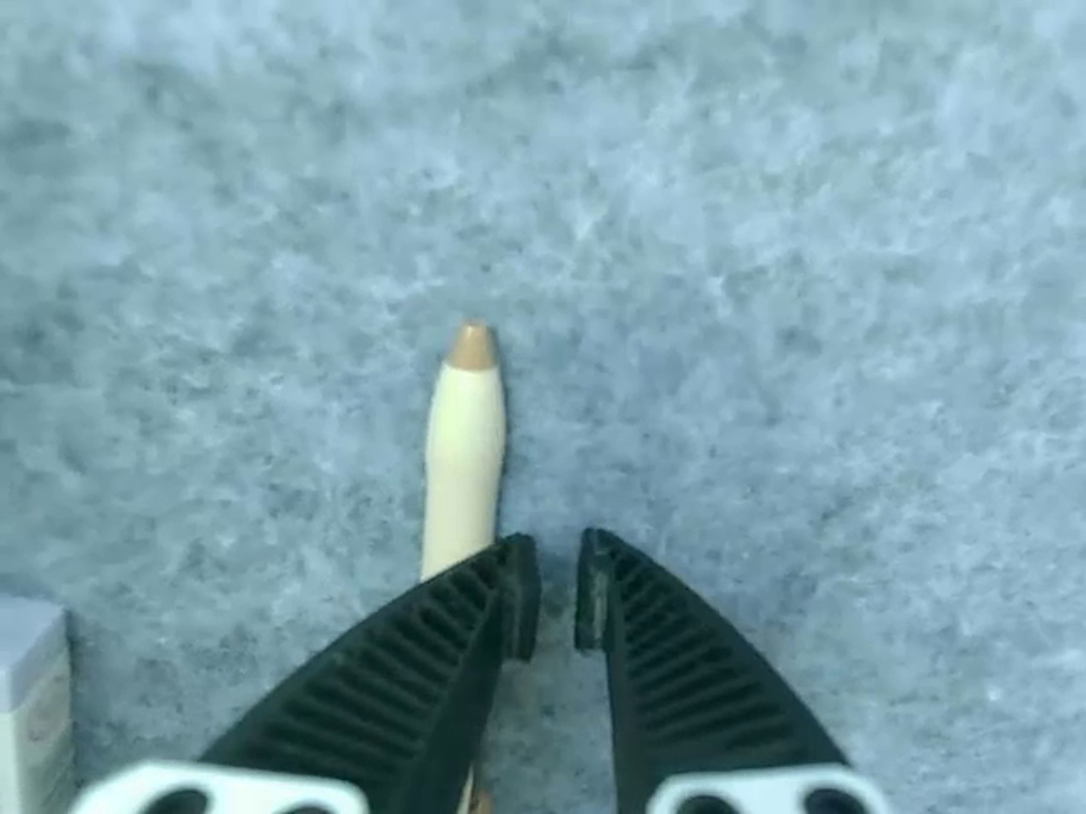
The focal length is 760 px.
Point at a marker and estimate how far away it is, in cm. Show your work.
Location: (465, 431)
Endpoints: (426, 449), (502, 452)
Size in the image = sqrt((502 - 426)^2 + (452 - 449)^2) = 76 px
True size: about 1.1 cm
Depth = focal length * true size / size in the image = 760 * 1.1 / 76 = 11.0 cm
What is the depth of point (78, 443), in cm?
11.1
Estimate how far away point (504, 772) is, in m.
0.143
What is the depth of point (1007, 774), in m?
0.147
